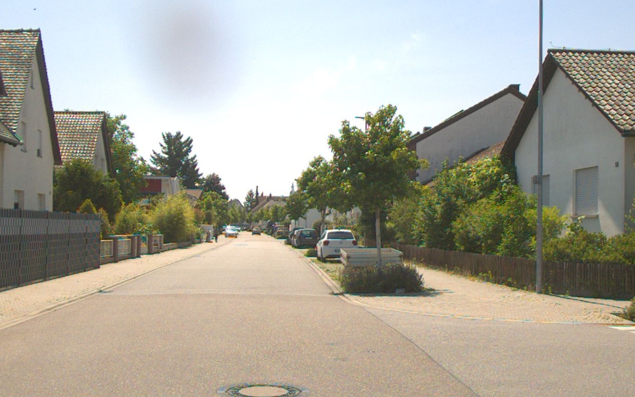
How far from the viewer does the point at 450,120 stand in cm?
5399

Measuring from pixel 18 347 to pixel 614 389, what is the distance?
7649 mm

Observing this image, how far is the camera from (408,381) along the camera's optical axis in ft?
28.1

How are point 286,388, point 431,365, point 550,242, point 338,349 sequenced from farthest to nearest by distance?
point 550,242 → point 338,349 → point 431,365 → point 286,388

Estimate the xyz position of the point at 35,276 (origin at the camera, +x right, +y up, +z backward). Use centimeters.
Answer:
(-762, -201, -2266)

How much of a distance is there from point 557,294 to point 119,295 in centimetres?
1072

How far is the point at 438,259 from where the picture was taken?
101 ft

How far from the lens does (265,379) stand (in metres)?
8.52

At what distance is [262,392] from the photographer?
25.6ft

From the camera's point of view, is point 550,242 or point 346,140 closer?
point 346,140

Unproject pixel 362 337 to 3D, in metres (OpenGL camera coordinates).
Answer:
(0.64, -1.89, -11.85)

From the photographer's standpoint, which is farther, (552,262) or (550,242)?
(550,242)

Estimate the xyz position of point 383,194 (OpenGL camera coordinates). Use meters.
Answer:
(1.71, 0.10, -21.44)

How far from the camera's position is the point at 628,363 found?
9.71 metres

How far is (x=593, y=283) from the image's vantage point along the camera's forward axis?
733 inches

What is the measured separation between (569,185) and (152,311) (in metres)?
14.7

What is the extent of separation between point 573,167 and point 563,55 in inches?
142

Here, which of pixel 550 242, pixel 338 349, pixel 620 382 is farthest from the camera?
pixel 550 242

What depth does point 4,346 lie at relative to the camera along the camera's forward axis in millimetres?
11530

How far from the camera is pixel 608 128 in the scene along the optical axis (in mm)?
22696

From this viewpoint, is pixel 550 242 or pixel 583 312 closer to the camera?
pixel 583 312

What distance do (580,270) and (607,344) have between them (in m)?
7.65

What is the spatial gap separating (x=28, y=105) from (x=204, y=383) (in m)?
28.7
